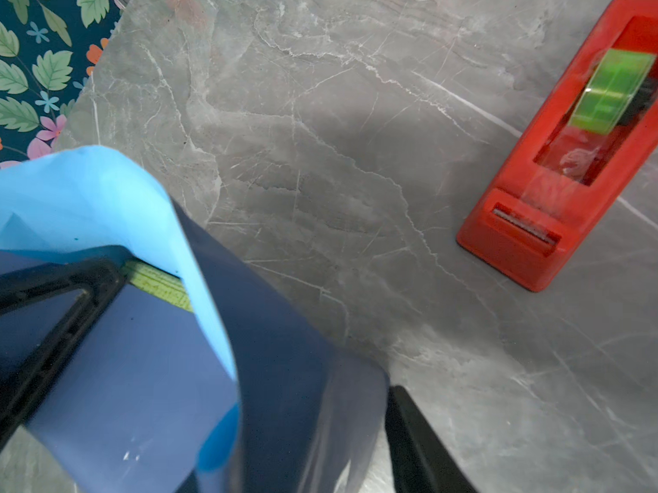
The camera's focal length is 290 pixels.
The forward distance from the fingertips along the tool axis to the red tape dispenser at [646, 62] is 4 in.
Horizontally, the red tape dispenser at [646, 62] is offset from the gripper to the right.
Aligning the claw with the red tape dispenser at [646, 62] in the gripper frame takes 6 in right and 4 in up.
